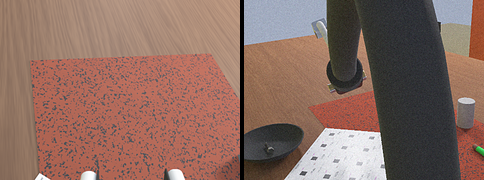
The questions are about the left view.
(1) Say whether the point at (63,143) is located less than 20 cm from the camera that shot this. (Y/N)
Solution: N
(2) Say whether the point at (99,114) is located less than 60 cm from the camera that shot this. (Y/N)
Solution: Y
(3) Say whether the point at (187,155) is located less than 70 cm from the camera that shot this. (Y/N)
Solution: Y
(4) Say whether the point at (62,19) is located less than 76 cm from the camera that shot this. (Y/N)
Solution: Y
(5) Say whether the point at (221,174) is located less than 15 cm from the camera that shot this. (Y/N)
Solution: N
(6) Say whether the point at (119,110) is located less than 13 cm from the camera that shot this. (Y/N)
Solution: N
